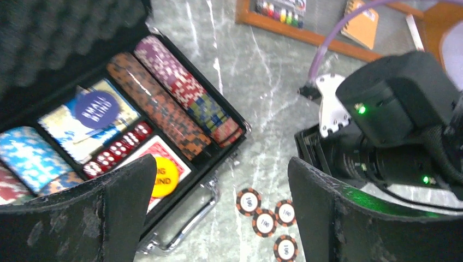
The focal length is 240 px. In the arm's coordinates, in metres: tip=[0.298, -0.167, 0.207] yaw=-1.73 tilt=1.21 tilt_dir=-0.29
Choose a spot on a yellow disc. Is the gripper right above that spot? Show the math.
Yellow disc: pixel (166, 183)
Spot straight below the gripper: (181, 182)
Error right in the image ~ -0.020 m
Error up in the image ~ -0.002 m
Image right, in the arm's axes = (cos(yaw), sin(yaw)) = (cos(-1.73), sin(-1.73)) = (-0.159, -0.987)
Image up, in the arm's axes = (-sin(yaw), cos(yaw)) = (0.987, -0.159)
Move = error right * image right + error up * image up = -0.020 * (-0.159, -0.987) + (-0.002) * (0.987, -0.159) = (0.001, 0.020) m
Target = tip + move = (0.298, -0.167) + (0.001, 0.020) = (0.299, -0.147) m
Distance to move = sqrt(0.001**2 + 0.020**2) = 0.02002 m
Lined up (within 0.02 m)? 0.02002 >= 0.02, so no
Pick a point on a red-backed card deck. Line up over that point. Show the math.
Red-backed card deck: pixel (155, 147)
Spot straight below the gripper: (181, 182)
Error right in the image ~ -0.037 m
Error up in the image ~ 0.043 m
Image right, in the arm's axes = (cos(yaw), sin(yaw)) = (cos(-1.73), sin(-1.73)) = (-0.159, -0.987)
Image up, in the arm's axes = (-sin(yaw), cos(yaw)) = (0.987, -0.159)
Move = error right * image right + error up * image up = -0.037 * (-0.159, -0.987) + 0.043 * (0.987, -0.159) = (0.048, 0.030) m
Target = tip + move = (0.298, -0.167) + (0.048, 0.030) = (0.346, -0.137) m
Distance to move = sqrt(0.048**2 + 0.030**2) = 0.057 m
Lined up before the move (within 0.02 m)? 0.057 >= 0.02, so no
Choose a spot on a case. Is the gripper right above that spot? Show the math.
Case: pixel (63, 35)
Spot straight below the gripper: (181, 182)
Error right in the image ~ -0.147 m
Error up in the image ~ 0.148 m
Image right, in the arm's axes = (cos(yaw), sin(yaw)) = (cos(-1.73), sin(-1.73)) = (-0.159, -0.987)
Image up, in the arm's axes = (-sin(yaw), cos(yaw)) = (0.987, -0.159)
Move = error right * image right + error up * image up = -0.147 * (-0.159, -0.987) + 0.148 * (0.987, -0.159) = (0.169, 0.122) m
Target = tip + move = (0.298, -0.167) + (0.169, 0.122) = (0.467, -0.045) m
Distance to move = sqrt(0.169**2 + 0.122**2) = 0.208 m
Lined up (within 0.02 m)? 0.208 >= 0.02, so no
